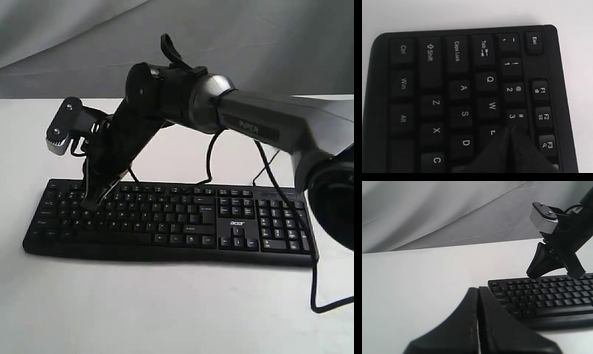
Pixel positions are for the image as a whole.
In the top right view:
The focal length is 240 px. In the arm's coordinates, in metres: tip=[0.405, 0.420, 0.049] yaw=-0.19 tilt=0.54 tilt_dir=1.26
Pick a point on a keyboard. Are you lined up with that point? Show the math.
Keyboard: at (411, 90)
Spot straight below the gripper: (501, 150)
Offset right in the image ≈ -0.064 m
Offset up in the image ≈ 0.040 m
Image right, in the arm's axes = (cos(yaw), sin(yaw)) = (cos(-0.19), sin(-0.19)) = (0.982, -0.189)
Image up, in the arm's axes = (-sin(yaw), cos(yaw)) = (0.189, 0.982)
Move = offset right × image right + offset up × image up = -0.064 × (0.982, -0.189) + 0.040 × (0.189, 0.982) = (-0.055, 0.051) m
Goal = tip + move = (0.405, 0.420) + (-0.055, 0.051) = (0.350, 0.471) m
Length of the move = √((-0.055)² + 0.051²) = 0.075 m
Lined up (within 0.02 m)? 0.075 ≥ 0.02, so no
